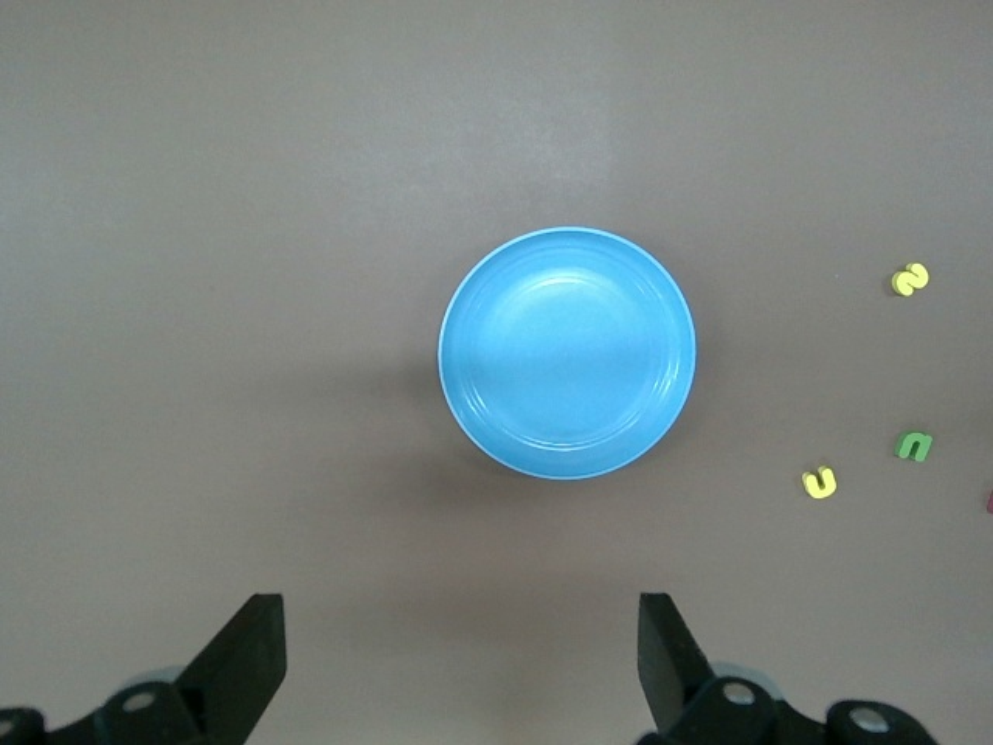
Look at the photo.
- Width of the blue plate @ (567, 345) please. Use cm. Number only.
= 19.5
